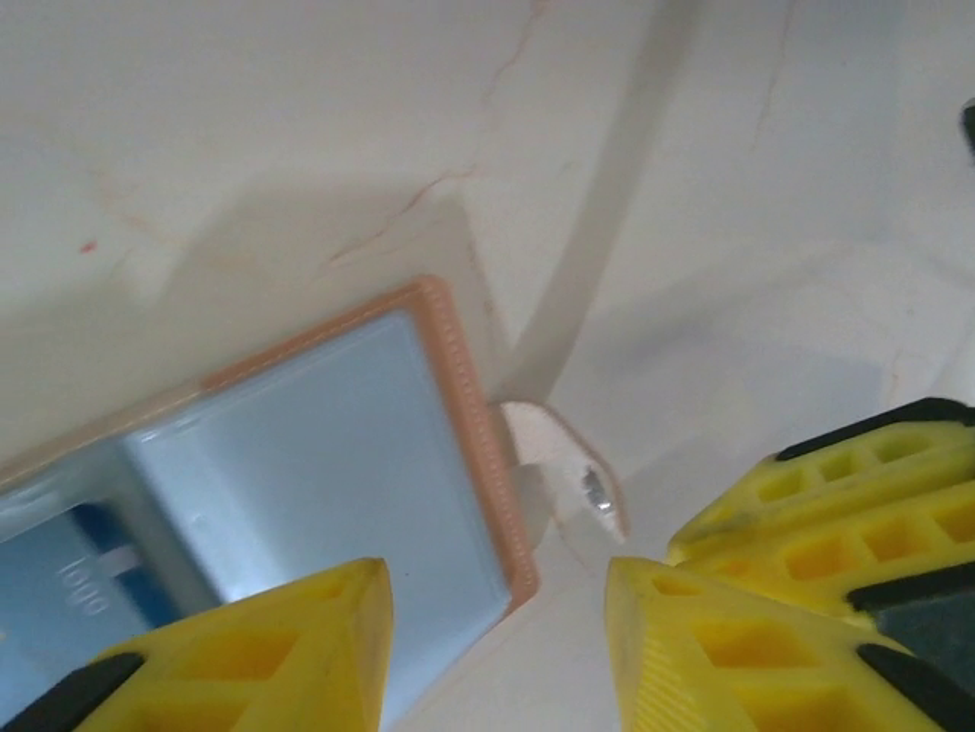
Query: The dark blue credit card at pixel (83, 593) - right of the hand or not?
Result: no
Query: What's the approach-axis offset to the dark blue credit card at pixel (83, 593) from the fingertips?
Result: I'd say 9mm.
